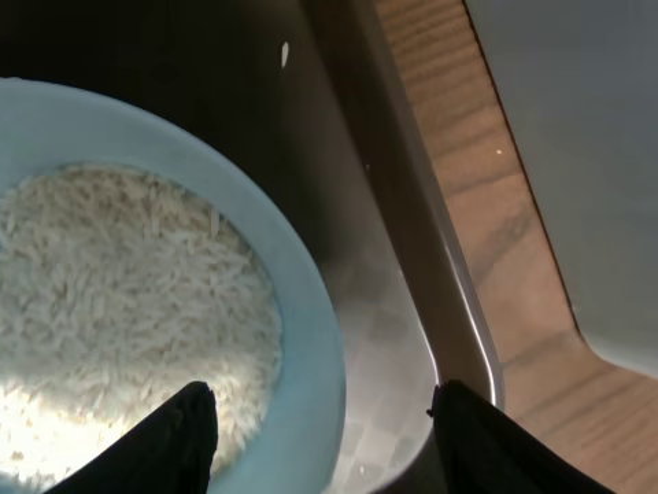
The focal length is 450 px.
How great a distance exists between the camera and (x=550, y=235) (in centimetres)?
15.3

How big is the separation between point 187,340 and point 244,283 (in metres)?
0.024

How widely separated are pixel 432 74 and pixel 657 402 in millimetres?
155

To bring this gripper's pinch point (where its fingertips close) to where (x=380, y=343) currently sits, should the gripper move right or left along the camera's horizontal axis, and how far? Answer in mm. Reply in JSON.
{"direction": "right", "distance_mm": 19}

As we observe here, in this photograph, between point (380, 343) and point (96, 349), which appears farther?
point (380, 343)

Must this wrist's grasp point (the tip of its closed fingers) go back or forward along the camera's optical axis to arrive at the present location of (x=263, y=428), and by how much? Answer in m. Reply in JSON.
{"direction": "forward", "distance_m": 0.033}

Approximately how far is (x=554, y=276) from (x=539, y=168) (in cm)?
4.1

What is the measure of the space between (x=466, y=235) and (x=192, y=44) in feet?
0.335

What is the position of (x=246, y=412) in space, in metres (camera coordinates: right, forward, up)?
(-0.024, 0.128, -0.048)

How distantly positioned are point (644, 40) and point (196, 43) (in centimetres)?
10.9

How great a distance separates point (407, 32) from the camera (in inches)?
5.36

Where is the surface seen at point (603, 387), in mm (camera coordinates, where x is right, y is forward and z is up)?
(104, 169, -53)

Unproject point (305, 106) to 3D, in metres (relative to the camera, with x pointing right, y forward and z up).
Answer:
(-0.007, 0.130, 0.041)

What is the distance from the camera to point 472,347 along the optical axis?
0.453 feet

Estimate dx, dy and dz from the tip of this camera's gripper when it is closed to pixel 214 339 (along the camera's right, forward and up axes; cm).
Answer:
(-2.9, 2.9, 0.8)

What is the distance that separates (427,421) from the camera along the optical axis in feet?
0.493

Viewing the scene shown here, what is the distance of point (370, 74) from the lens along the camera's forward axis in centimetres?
12.5

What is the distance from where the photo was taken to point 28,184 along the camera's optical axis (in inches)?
4.33

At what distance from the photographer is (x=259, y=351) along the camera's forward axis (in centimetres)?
12.5

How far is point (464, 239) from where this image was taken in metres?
0.149

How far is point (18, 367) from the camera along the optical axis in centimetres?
11.8

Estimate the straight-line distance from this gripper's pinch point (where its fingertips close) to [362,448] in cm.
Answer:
6.2

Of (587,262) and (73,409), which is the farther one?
(587,262)

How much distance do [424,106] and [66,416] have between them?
0.138m
